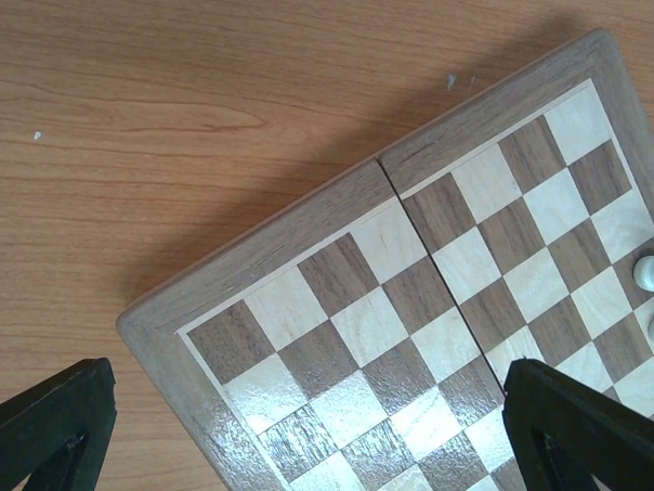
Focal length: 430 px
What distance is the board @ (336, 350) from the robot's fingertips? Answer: 0.113 m
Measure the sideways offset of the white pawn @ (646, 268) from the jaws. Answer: right by 0.182 m
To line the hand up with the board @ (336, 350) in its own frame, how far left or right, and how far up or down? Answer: right by 0.013 m; down by 0.067 m
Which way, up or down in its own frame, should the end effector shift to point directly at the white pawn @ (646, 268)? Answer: down
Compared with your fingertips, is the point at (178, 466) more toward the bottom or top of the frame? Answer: bottom
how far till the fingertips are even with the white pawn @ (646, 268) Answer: 0.126 m
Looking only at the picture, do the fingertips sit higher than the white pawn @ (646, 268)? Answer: no
